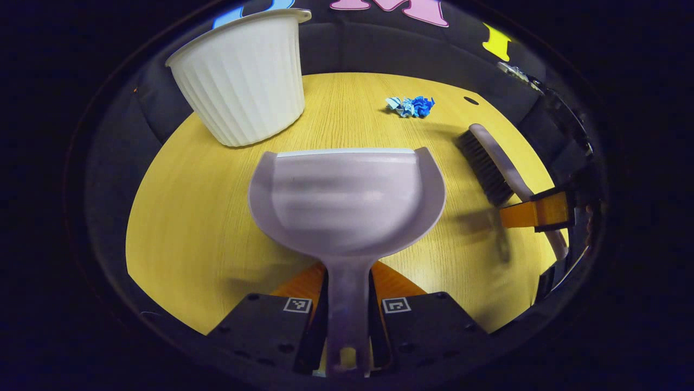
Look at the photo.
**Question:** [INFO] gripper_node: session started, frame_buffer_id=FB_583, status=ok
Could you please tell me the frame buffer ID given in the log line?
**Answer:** It is FB_583.

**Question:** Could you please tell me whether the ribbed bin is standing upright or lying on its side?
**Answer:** The ribbed bin is standing upright on the table.

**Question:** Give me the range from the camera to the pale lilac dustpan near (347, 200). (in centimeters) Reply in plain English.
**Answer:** Its depth is about 15.2 cm.

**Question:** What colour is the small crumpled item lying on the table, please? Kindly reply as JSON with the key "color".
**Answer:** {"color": "blue"}

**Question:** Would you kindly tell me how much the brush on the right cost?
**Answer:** Sorry, I can't tell its price from the photo.

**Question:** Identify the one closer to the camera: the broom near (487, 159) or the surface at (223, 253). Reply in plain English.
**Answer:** Looks like the surface at (223, 253).

